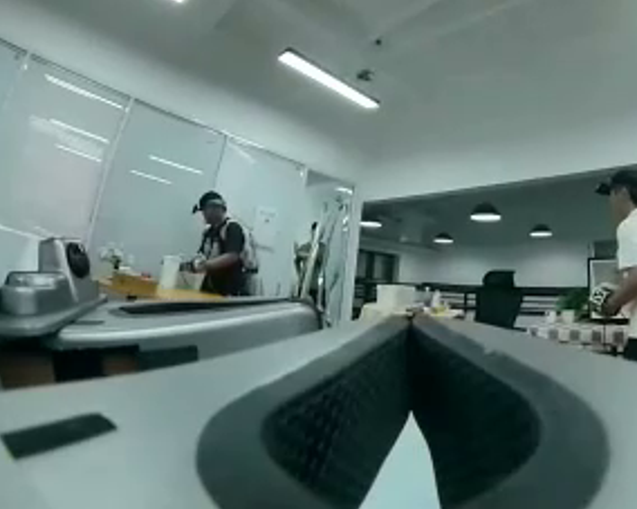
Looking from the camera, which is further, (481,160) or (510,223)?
(510,223)

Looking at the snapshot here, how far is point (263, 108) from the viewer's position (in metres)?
4.011

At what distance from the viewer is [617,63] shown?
2140 mm

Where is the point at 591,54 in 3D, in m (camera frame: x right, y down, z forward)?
(2.811, -1.977, 2.351)

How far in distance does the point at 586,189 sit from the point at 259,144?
4962mm

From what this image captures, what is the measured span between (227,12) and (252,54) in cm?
66.7

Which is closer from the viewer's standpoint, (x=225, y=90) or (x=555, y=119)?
(x=555, y=119)

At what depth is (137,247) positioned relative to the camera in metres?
3.331

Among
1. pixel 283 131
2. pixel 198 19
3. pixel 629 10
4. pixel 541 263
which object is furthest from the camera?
pixel 541 263

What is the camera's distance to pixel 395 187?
4.587 m

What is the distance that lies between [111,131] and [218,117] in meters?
1.165

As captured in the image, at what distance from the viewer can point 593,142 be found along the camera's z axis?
8.046 feet

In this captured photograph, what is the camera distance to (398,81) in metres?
3.903

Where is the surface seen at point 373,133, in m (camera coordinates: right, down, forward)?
(0.816, -1.875, 5.032)

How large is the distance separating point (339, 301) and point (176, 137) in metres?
2.883

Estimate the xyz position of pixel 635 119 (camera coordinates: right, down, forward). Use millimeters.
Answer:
(2932, -1096, 2091)

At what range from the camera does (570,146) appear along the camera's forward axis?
104.01 inches

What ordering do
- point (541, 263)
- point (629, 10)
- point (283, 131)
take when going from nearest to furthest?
point (629, 10) < point (283, 131) < point (541, 263)

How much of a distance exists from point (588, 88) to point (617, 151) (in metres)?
0.782

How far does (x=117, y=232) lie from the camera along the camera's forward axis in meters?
3.209

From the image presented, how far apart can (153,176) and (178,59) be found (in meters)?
1.290

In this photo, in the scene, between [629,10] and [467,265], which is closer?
[629,10]

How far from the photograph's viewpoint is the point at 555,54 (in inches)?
105.12
